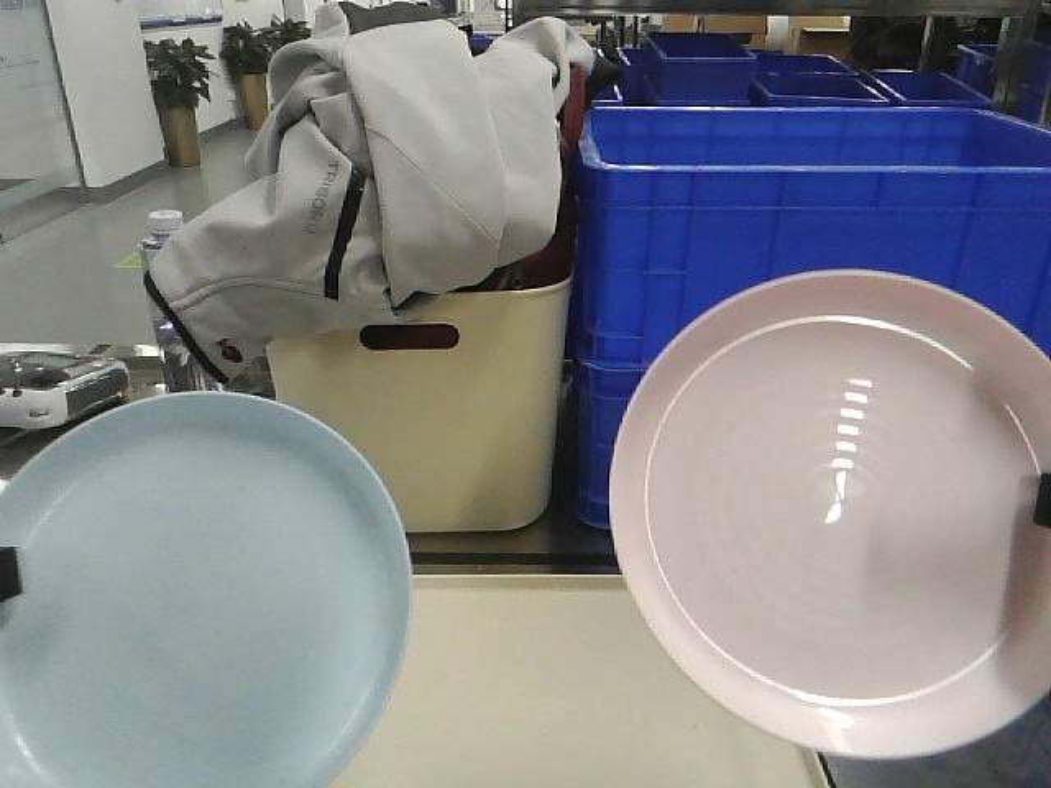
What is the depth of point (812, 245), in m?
0.611
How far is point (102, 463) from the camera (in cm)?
35.8
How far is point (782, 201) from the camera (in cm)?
59.3
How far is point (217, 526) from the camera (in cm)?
35.8
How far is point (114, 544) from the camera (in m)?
0.346
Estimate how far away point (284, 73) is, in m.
0.597
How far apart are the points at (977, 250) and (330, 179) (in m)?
0.470
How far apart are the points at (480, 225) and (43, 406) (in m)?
0.587
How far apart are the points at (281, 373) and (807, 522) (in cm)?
44.5
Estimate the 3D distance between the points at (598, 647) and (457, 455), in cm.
19.3
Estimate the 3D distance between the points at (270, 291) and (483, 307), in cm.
16.4
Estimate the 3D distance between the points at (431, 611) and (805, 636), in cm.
35.9
